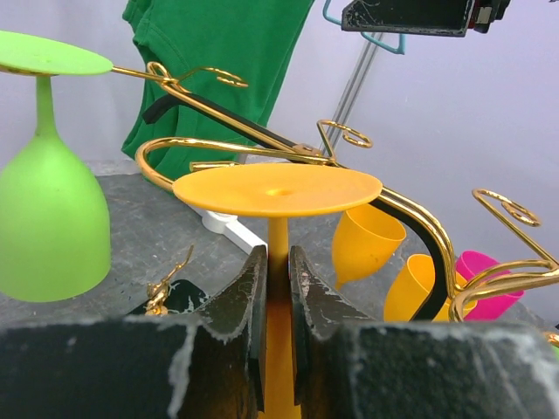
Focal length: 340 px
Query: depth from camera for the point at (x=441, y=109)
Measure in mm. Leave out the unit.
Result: 828
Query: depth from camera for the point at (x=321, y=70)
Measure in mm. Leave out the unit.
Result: 856
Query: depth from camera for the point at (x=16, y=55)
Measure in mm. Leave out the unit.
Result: 183
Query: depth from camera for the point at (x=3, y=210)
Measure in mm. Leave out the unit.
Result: 220
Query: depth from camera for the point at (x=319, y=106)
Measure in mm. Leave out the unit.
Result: 940
